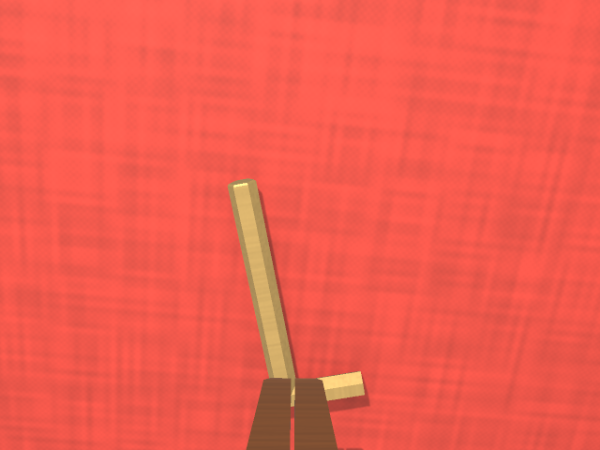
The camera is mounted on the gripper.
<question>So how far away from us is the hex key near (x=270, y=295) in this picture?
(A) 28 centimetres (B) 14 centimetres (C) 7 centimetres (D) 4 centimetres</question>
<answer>B</answer>
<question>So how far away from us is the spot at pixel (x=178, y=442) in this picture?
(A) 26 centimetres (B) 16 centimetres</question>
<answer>B</answer>
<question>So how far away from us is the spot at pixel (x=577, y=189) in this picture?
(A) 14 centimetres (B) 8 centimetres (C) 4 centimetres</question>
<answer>A</answer>
